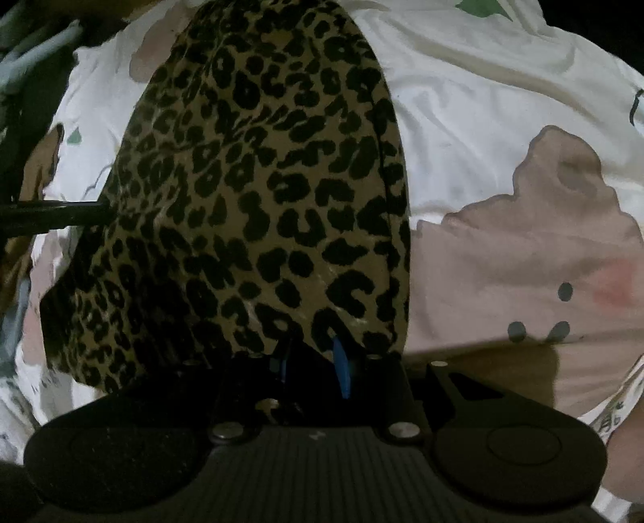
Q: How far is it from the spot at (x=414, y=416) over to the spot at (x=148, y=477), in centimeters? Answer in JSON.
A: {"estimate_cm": 5.7}
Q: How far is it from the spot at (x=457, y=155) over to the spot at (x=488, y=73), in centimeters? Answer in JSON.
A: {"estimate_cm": 6.6}
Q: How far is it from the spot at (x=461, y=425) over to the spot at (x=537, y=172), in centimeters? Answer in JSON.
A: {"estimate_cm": 13.2}
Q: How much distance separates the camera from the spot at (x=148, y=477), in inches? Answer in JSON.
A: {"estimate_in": 1.5}
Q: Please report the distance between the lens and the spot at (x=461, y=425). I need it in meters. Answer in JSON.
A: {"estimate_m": 0.056}
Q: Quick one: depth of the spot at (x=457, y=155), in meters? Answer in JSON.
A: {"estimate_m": 0.135}
